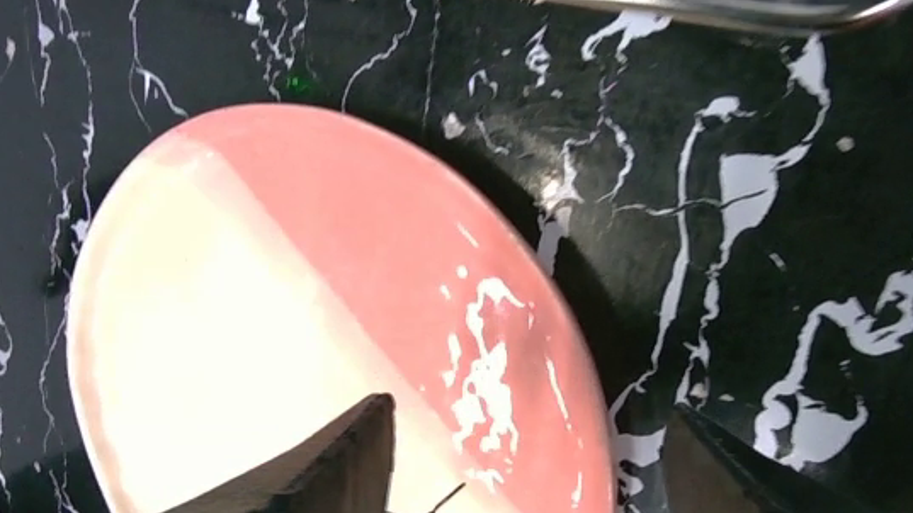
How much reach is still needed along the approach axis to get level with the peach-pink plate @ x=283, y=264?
6.8cm
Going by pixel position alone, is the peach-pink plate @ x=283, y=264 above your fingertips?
Yes
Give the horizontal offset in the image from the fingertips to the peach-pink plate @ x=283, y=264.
Left 7.5cm
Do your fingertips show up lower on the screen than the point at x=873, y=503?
No
